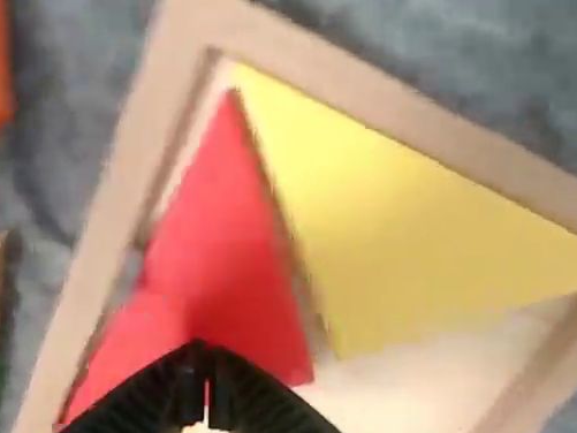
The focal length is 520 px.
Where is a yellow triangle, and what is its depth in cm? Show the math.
Location: (411, 250)
Opposite edges: (333, 345), (428, 158)
Span in pixels = √((428 − 333)² + (345 − 158)²) = 210 px
Physical span ≈ 4.6 cm
Depth = focal length × physical span ÷ span in pixels = 520 × 4.6 ÷ 210 = 11.4 cm
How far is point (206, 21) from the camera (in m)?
0.10
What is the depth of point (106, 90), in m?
0.11
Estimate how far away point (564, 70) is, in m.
0.10
